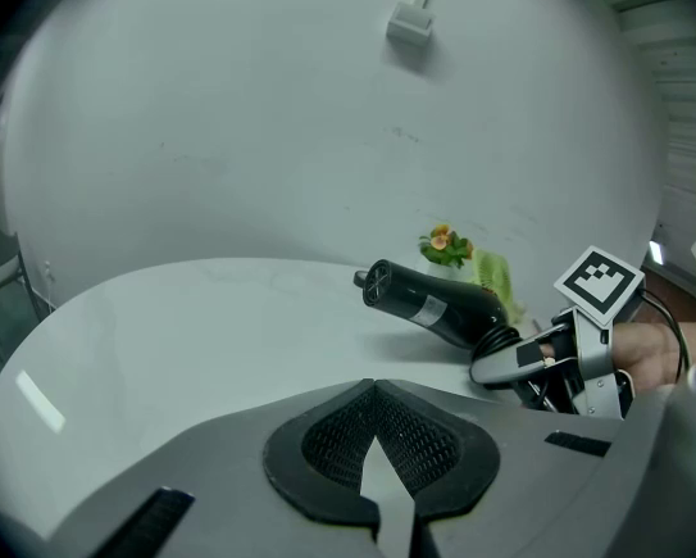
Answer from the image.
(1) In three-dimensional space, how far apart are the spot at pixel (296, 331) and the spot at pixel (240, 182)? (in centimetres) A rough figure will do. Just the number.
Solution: 36
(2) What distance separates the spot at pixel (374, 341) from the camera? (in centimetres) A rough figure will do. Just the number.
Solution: 24
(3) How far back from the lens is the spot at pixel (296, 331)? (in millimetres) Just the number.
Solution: 229
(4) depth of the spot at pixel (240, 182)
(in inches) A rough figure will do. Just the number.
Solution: 15
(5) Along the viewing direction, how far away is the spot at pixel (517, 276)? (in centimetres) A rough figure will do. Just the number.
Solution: 48
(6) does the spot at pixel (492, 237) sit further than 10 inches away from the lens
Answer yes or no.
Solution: yes
